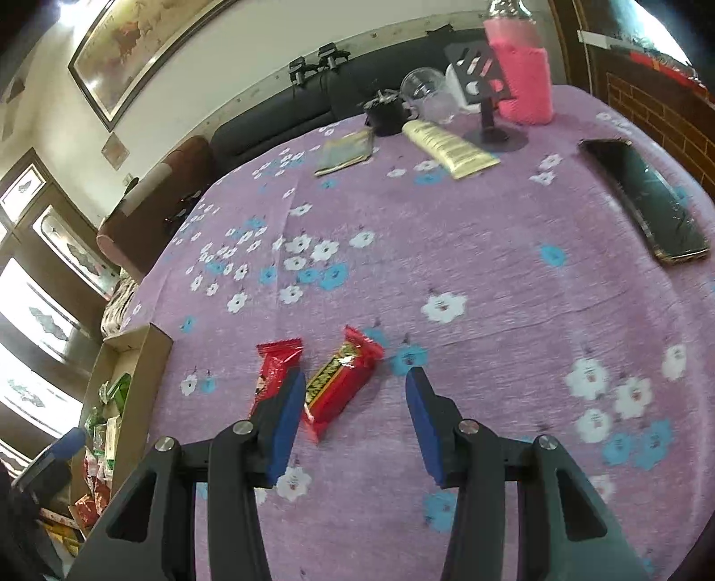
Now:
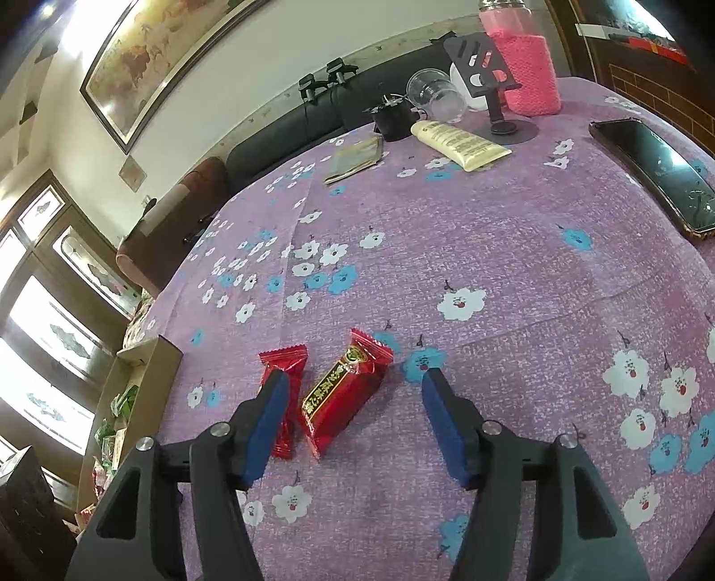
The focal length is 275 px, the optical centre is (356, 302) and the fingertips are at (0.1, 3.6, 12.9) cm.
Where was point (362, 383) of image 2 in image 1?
[356, 376]
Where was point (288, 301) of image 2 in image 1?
[281, 293]
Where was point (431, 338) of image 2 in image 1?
[415, 337]
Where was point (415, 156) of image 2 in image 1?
[405, 156]
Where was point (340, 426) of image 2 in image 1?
[335, 413]
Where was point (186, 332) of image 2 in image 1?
[175, 318]
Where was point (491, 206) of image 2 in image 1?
[476, 216]
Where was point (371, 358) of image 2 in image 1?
[363, 354]
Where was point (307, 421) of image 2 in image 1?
[306, 409]
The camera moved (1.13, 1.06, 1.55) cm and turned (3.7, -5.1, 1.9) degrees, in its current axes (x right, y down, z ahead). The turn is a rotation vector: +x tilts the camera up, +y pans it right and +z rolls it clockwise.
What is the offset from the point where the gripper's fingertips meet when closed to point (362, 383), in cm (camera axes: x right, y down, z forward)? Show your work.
Same point in image 1: (356, 376)
Lens distortion: small
Without the rotation = (356, 376) rotated by (-3.7, 5.1, -1.9) degrees = (384, 395)
Disparity in x = 384 - 362 = 22 px
Pixels from centre = 384 - 356 = 28 px
Depth = (focal length * move right - pixels from centre * move ahead) / disparity = (275 * 1.13 - 28 * 1.55) / 22 = (310.75 - 43.4) / 22 = 267.35 / 22 = 12.2 cm
Right of the camera = (x - centre x) * depth / focal length = (362 - 356) * 12.2 / 275 = 0.3 cm
Down from the camera = (y - centre y) * depth / focal length = (383 - 302) * 12.2 / 275 = 3.6 cm
Offset = (right, down, depth) - fingertips = (0.3, 3.6, 12.2) - (0.1, 3.6, 12.9) = (0.2, 0.0, -0.7) cm
Between the fingers? yes
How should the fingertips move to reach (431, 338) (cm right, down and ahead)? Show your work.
Same point in image 1: (415, 337)
Lens distortion: small
Without the rotation = (415, 337) rotated by (-3.7, 5.1, -1.9) degrees = (443, 354)
Disparity in y = 354 - 338 = 16 px
Pixels from centre = 354 - 302 = 52 px
Depth = (focal length * move down - pixels from centre * move ahead) / disparity = (275 * 1.06 - 52 * 1.55) / 16 = (291.5 - 80.6) / 16 = 210.9 / 16 = 13.2 cm
Right of the camera = (x - centre x) * depth / focal length = (431 - 356) * 13.2 / 275 = 3.6 cm
Down from the camera = (y - centre y) * depth / focal length = (338 - 302) * 13.2 / 275 = 1.7 cm
Offset = (right, down, depth) - fingertips = (3.6, 1.7, 13.2) - (0.1, 3.6, 12.9) = (3.5, -1.9, 0.3) cm
Between the fingers? maybe
